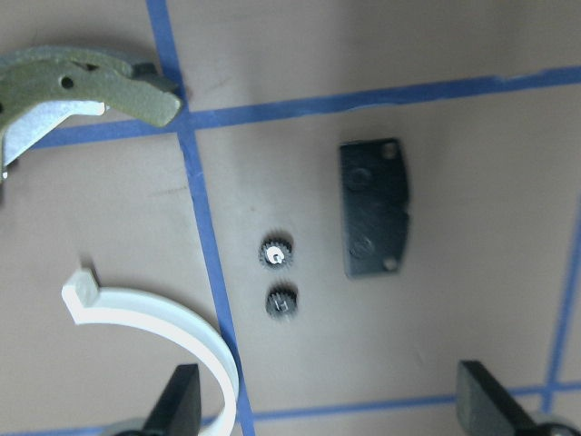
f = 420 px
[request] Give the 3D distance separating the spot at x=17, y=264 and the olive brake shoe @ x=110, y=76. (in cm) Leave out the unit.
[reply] 15.7
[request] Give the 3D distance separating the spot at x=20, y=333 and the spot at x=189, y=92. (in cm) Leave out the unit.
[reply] 21.8
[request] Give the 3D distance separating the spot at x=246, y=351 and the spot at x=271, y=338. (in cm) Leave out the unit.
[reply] 2.3
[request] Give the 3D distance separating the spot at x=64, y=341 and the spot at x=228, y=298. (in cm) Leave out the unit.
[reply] 12.7
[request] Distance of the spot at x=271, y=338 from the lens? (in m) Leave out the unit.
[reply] 0.308
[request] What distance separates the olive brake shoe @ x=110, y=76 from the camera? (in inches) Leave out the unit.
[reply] 7.9
